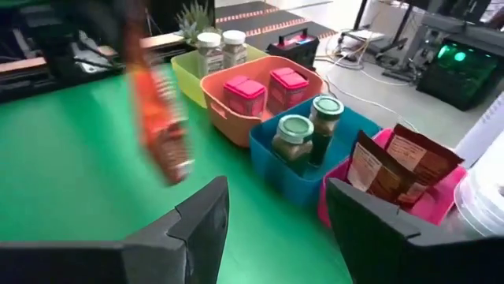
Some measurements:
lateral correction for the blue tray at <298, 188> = Right
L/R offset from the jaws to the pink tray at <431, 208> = Right 9.6 inches
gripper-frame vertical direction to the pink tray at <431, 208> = Down
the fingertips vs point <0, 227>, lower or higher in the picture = Higher
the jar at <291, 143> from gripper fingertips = 8.5 inches
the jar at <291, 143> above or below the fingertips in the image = Above
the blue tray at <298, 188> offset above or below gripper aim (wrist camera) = Down 4.7 inches
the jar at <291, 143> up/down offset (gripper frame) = Down 2.3 inches
